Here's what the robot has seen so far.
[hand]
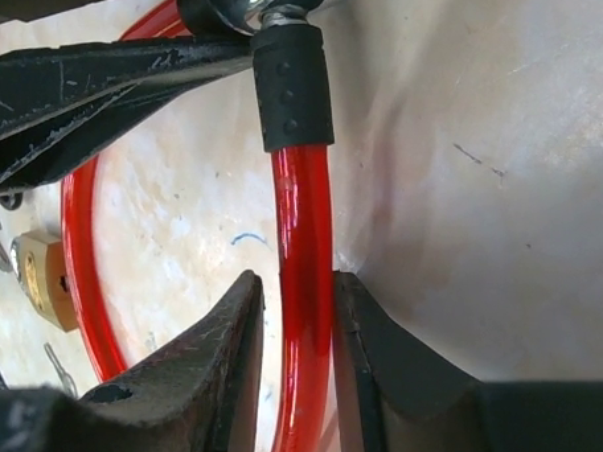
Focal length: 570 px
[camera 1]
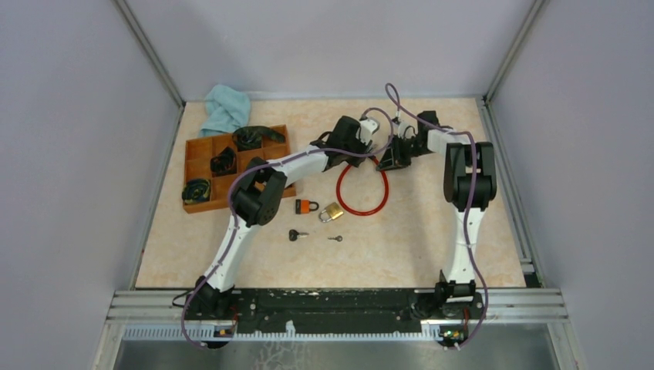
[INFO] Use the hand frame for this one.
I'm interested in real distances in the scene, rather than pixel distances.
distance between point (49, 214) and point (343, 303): 0.235 m
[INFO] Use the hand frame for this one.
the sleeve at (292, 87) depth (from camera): 0.119 m
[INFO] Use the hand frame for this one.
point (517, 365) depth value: 0.121 m
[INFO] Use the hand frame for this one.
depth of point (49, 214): 0.308 m
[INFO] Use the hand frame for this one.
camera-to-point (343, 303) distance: 0.123 m
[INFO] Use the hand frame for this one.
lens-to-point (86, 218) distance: 0.267 m
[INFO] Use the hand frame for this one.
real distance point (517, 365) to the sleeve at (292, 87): 0.075 m
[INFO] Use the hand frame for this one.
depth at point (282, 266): 0.132 m
